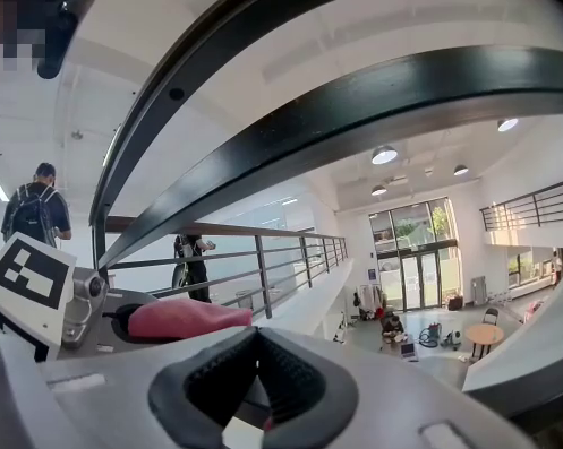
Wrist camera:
Q: How far off is the spot at pixel (332, 143) from whoever took this picture? No need to be exact.
A: The distance between the camera and the spot at pixel (332, 143) comes out to 0.09 metres.
Q: Determine whether the spot at pixel (356, 216) or the spot at pixel (118, 161) is closer to the camera.
A: Depth-wise, of the spot at pixel (356, 216) and the spot at pixel (118, 161), the nearer is the spot at pixel (118, 161).
Q: Give me the range from the camera to the spot at pixel (307, 223). No need to be exact.
A: The spot at pixel (307, 223) appears at a camera distance of 4.81 metres.
Q: Estimate depth: the spot at pixel (175, 333). No need to be exact.
A: The depth at the spot at pixel (175, 333) is 0.12 metres.
